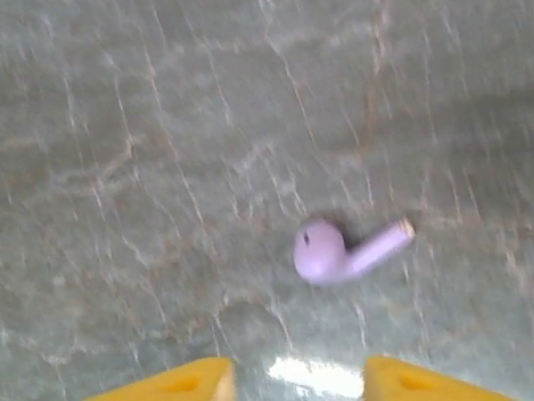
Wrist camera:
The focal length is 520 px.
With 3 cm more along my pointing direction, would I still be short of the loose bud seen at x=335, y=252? Yes.
